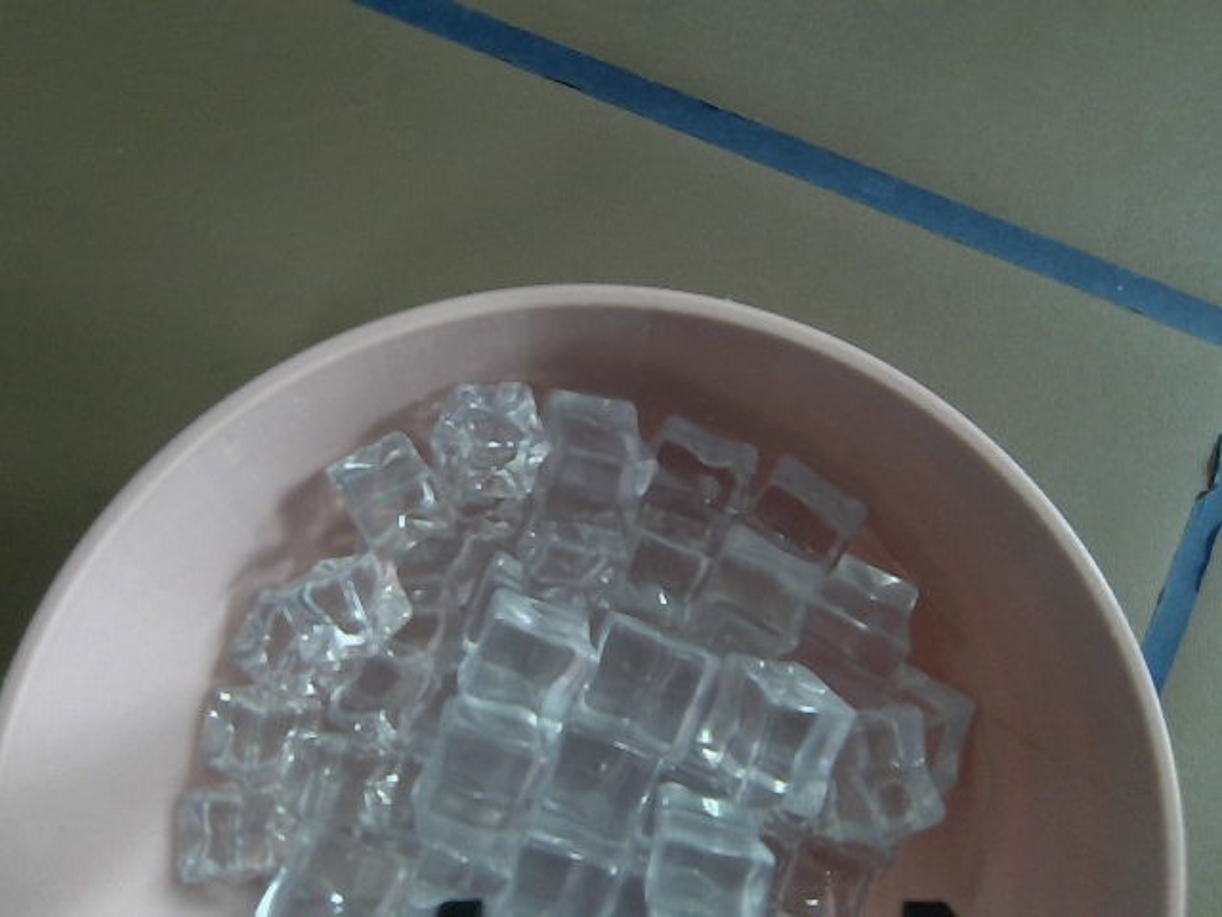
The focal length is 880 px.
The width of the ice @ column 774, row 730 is 29 mm.
